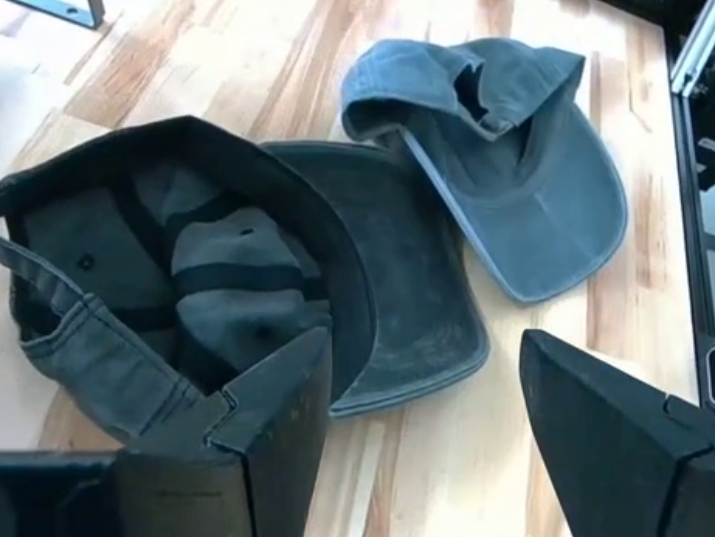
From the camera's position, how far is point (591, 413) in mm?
73

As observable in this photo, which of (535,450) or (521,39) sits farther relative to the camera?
(521,39)

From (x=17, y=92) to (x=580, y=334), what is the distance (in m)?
0.444

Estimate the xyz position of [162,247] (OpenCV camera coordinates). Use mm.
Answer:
(-115, -12, 302)

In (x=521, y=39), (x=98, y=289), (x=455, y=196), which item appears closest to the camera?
(x=98, y=289)

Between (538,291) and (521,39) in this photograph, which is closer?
(538,291)

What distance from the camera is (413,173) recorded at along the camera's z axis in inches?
14.66

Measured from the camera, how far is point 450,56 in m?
0.364

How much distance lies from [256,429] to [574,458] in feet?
0.167

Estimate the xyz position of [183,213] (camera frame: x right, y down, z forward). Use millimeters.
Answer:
(-106, -34, 313)

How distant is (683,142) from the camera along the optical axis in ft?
1.737

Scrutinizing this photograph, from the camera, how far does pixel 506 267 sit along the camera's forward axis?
1.216ft

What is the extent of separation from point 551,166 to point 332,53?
0.218m

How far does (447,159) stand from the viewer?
1.247 ft

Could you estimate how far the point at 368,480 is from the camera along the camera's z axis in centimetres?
29.5

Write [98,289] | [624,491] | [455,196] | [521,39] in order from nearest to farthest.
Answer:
[624,491] < [98,289] < [455,196] < [521,39]

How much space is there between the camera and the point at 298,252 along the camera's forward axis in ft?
1.066

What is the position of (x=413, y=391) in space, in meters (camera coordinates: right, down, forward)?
(0.033, 0.071, 0.289)

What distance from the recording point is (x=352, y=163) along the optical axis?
14.03 inches

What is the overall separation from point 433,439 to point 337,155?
0.200 metres

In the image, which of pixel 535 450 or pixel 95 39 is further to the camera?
pixel 95 39

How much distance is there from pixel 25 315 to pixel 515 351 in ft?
0.998

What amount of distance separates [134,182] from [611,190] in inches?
14.04
